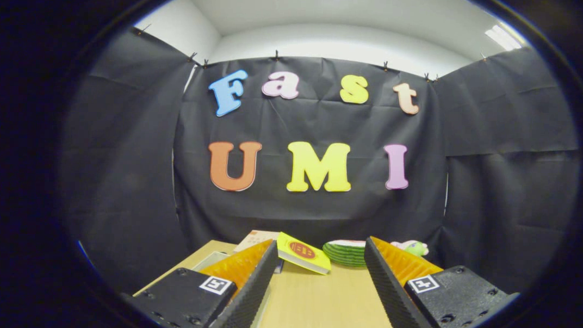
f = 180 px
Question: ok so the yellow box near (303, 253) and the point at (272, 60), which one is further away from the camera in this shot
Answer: The point at (272, 60)

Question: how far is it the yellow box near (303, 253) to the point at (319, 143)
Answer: ~64.8 cm

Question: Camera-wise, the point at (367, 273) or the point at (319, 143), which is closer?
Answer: The point at (367, 273)

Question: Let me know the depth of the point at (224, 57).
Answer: ~117.8 cm

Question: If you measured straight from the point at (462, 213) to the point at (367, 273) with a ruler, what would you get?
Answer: ~70.7 cm

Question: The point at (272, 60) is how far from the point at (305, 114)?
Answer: ~59.7 cm

